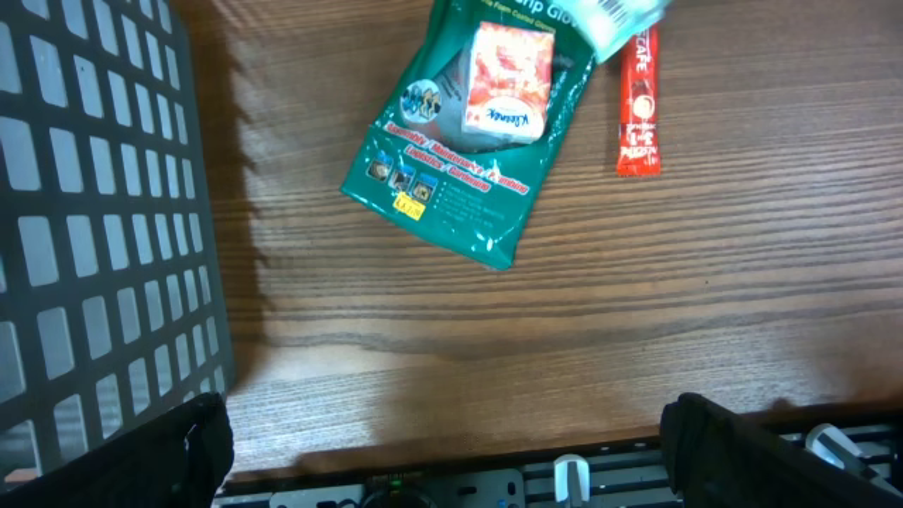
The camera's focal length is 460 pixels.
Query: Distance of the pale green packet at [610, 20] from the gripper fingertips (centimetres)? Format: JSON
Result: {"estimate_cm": 31.3}
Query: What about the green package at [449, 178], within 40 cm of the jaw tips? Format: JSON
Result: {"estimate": true}
